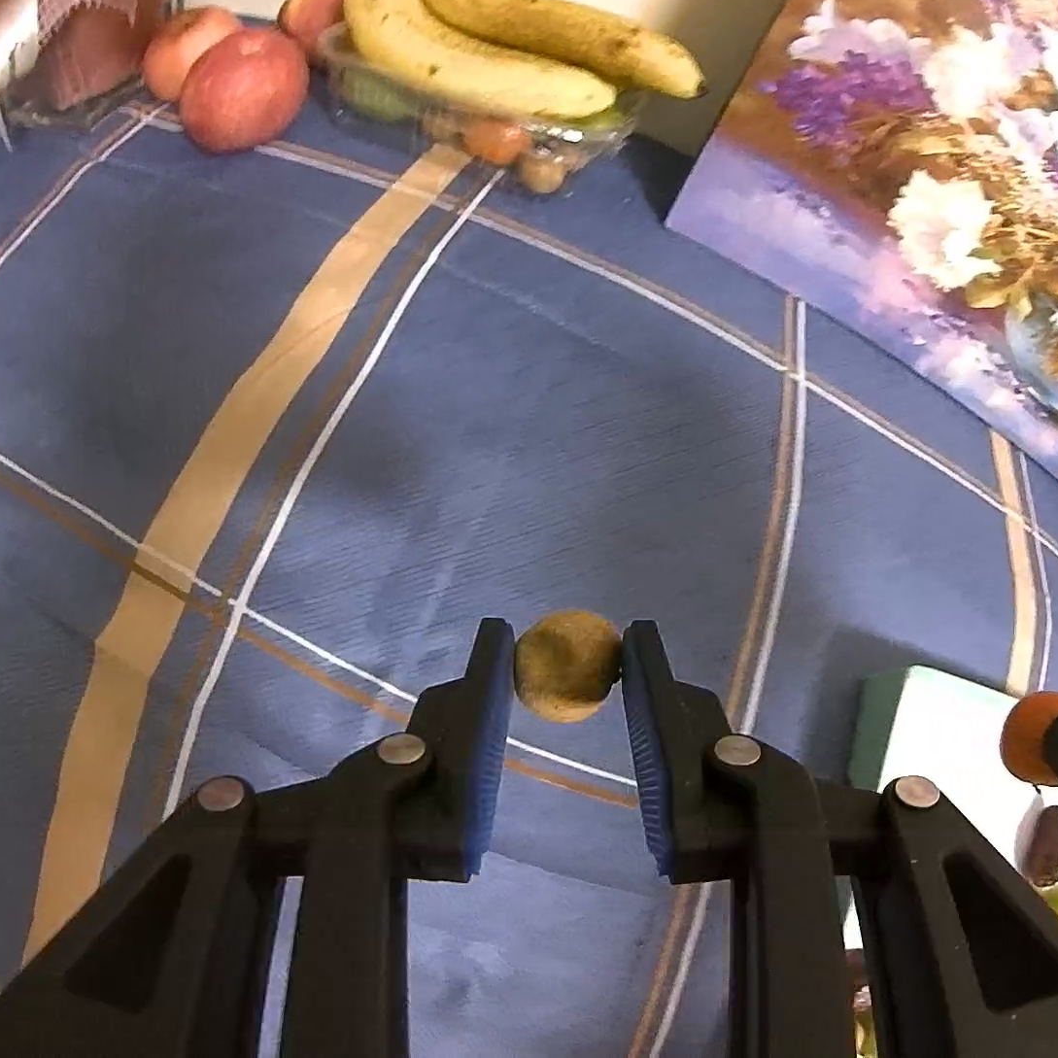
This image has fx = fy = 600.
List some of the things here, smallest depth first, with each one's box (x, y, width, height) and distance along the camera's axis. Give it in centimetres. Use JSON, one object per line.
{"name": "green fruit", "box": [340, 68, 79, 55], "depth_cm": 27.4}
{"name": "green fruit", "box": [567, 105, 63, 30], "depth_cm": 28.2}
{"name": "clear plastic fruit bowl", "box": [319, 24, 324, 170], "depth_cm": 29.7}

